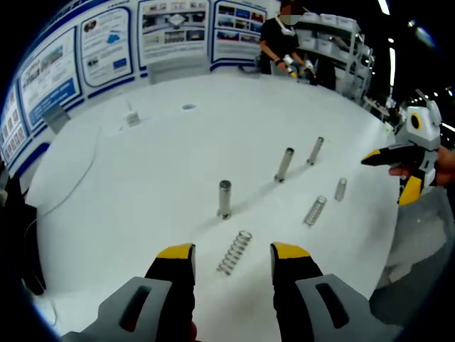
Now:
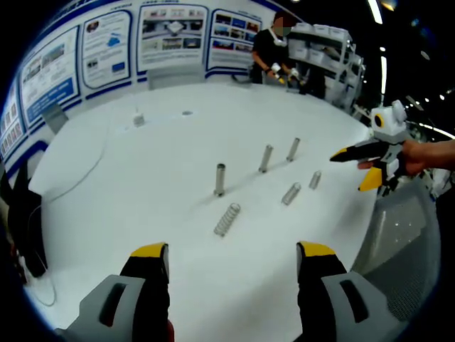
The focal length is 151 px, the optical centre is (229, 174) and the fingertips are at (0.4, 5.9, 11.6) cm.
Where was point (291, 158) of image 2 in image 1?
[312, 161]
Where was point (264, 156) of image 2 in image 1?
[282, 162]
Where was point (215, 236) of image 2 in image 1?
[220, 273]
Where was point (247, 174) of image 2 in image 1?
[259, 185]
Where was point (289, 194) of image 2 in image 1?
[313, 212]
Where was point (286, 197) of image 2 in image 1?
[309, 215]
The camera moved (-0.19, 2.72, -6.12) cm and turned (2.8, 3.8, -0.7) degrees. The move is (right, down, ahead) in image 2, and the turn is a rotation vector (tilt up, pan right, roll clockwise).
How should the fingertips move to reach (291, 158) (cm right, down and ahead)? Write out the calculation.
In image 1: (312, 161)
Lens distortion: significant, but it mostly cancels in the depth
Without the rotation = (312, 161) rotated by (-2.8, -3.8, 0.7) degrees = (299, 170)
Disparity in y = 170 - 158 = 12 px
Pixels from centre = 170 - 174 = -4 px
Depth = (focal length * move down - pixels from centre * move ahead) / disparity = (151 * 2.72 - (-4) * (-6.12)) / 12 = (410.72 - 24.48) / 12 = 386.24 / 12 = 32.2 cm
Right of the camera: about 14.1 cm
Down from the camera: about -3.6 cm
From the fingertips = (right, down, depth) - fingertips = (14.1, -3.6, 32.2) - (0.4, 5.9, 11.6) = (13.7, -9.5, 20.6) cm
Would closing now pinch that exact spot? no
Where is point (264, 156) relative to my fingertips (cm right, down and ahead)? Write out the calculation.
In image 1: (282, 162)
Lens distortion: small
Without the rotation = (282, 162) rotated by (-2.8, -3.8, 0.7) degrees = (271, 170)
Disparity in y = 170 - 156 = 14 px
Pixels from centre = 170 - 174 = -4 px
Depth = (focal length * move down - pixels from centre * move ahead) / disparity = (151 * 2.72 - (-4) * (-6.12)) / 14 = (410.72 - 24.48) / 14 = 386.24 / 14 = 27.6 cm
Right of the camera = (x - centre x) * depth / focal length = (264 - 229) * 27.6 / 151 = 6.4 cm
Down from the camera = (y - centre y) * depth / focal length = (156 - 174) * 27.6 / 151 = -3.3 cm
From the fingertips = (right, down, depth) - fingertips = (6.4, -3.3, 27.6) - (0.4, 5.9, 11.6) = (6.0, -9.2, 16.0) cm
Would closing now pinch that exact spot? no
